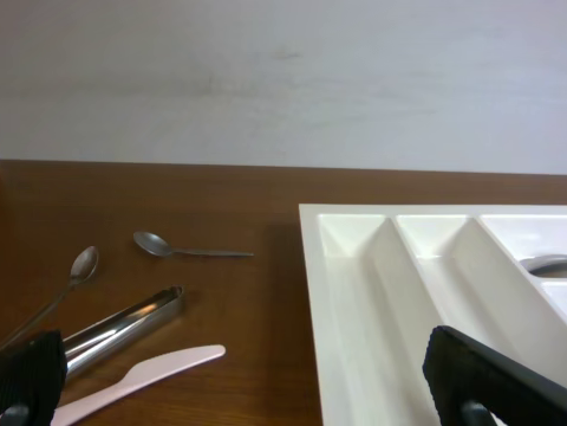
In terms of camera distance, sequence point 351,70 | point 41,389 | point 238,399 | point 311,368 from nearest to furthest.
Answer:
1. point 41,389
2. point 238,399
3. point 311,368
4. point 351,70

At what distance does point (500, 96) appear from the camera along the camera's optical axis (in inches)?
22.05

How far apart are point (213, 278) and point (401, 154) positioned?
0.371 m

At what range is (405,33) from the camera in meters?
0.527

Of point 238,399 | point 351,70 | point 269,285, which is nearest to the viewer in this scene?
point 238,399

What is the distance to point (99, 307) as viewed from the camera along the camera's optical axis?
1.120ft

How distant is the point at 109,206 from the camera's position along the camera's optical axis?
508mm

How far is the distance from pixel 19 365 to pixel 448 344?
0.092 m

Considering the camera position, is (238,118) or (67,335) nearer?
(67,335)

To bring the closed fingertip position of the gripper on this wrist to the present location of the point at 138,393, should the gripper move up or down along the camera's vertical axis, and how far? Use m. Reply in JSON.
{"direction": "down", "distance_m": 0.097}

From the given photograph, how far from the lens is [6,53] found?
55.8cm

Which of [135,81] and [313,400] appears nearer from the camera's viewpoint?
[313,400]

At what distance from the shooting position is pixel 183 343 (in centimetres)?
31.0

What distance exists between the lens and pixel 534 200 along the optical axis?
1.754 feet

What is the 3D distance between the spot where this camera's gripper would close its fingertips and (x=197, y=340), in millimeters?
238

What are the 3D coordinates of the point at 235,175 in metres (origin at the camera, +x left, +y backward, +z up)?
(0.076, -0.596, 0.058)

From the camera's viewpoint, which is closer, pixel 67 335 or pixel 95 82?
pixel 67 335

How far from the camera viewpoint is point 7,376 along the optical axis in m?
0.069

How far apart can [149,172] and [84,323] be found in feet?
1.087

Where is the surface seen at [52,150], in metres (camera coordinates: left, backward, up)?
(0.404, -0.634, 0.109)

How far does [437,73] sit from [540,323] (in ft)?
1.213

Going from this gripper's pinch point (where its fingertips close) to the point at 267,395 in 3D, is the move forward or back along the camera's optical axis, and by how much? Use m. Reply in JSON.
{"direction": "forward", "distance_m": 0.177}

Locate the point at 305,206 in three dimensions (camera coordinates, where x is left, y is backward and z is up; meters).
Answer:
(-0.022, -0.416, 0.007)

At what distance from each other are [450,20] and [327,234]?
1.119ft

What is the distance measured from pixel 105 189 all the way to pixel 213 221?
0.197 meters

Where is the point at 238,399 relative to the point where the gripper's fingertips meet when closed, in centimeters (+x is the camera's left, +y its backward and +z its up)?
(2.3, -17.4, -9.8)

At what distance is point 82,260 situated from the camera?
0.391 metres
